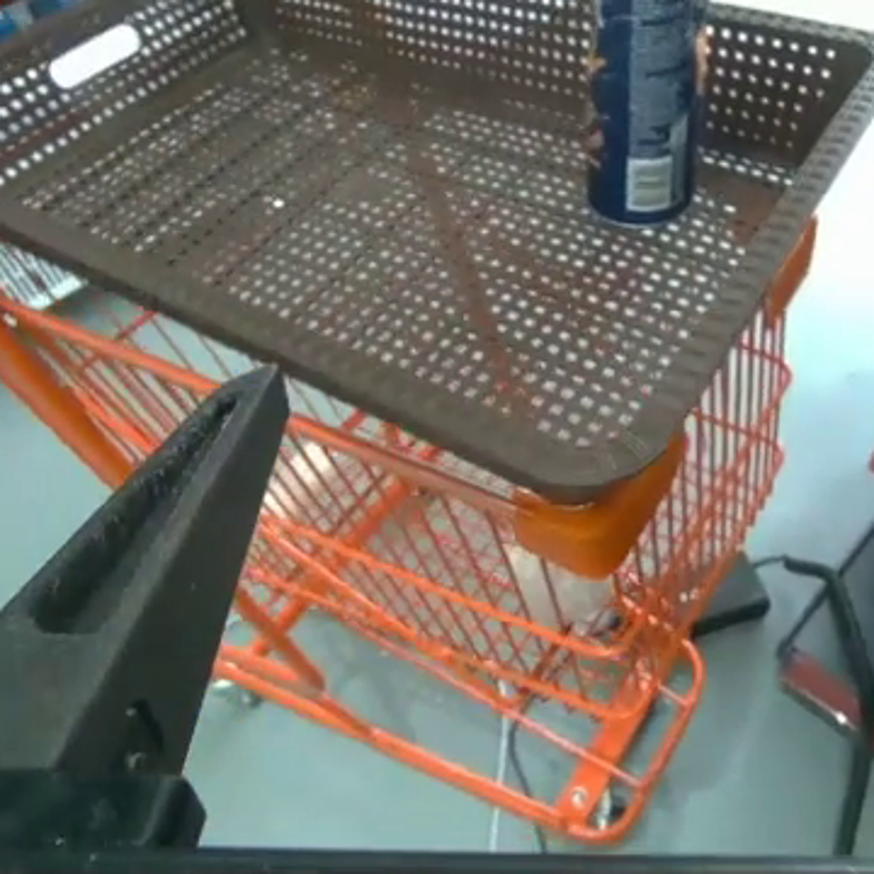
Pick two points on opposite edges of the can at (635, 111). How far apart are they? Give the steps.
True span ≈ 5.9 cm
Endpoints: (589, 111), (700, 113)
Span in the image = √((700 − 589)² + (113 − 111)²) = 111 px
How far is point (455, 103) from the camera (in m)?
0.58
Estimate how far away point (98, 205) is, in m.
0.54
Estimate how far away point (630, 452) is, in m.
0.28
